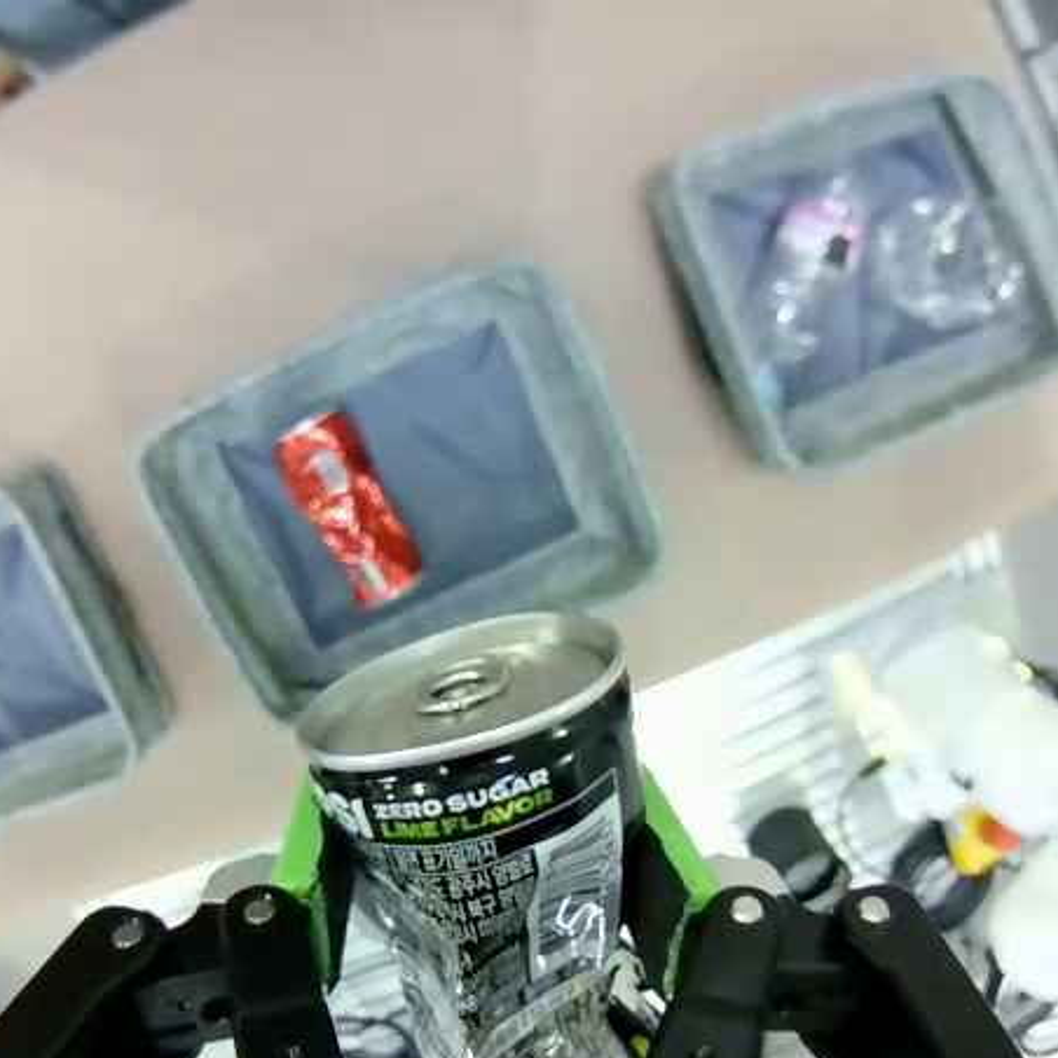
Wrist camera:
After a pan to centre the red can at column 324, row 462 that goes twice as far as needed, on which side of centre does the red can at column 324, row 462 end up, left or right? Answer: Right.
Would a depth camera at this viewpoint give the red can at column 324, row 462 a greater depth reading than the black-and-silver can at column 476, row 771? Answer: Yes.
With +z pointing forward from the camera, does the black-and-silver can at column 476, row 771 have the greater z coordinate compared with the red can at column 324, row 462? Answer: No.
